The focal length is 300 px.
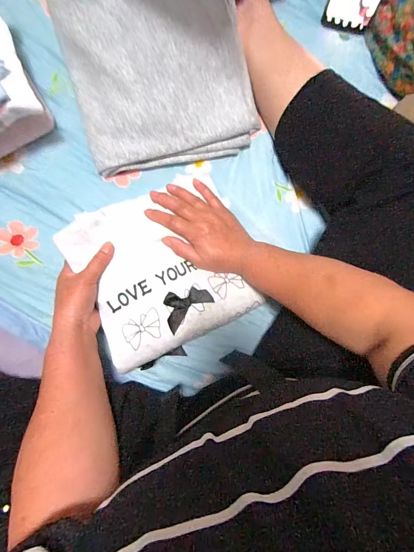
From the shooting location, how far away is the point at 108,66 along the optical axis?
40.1cm

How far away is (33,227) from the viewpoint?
45.0 centimetres

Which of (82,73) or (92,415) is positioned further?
(82,73)

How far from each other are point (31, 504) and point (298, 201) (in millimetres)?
489

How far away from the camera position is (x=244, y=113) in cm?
43.5

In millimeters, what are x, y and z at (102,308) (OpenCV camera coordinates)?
(-141, 43, 417)

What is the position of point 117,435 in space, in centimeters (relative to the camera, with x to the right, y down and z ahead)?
(-10.5, 18.9, 36.6)

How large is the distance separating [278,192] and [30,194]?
14.38 inches

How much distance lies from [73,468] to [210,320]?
0.227 meters

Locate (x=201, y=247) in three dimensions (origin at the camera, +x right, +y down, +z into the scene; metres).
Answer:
(-0.006, -0.041, 0.428)

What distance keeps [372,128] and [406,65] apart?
138 millimetres

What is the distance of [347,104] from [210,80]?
0.633 ft

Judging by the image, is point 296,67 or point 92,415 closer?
point 92,415

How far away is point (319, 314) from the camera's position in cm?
34.1

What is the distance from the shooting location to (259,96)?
450 millimetres

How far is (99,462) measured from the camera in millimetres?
329

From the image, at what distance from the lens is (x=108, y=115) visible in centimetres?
42.1

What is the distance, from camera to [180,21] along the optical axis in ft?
1.258

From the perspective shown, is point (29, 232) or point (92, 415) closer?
point (92, 415)

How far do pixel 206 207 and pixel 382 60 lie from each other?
0.367 m

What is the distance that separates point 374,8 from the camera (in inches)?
18.23
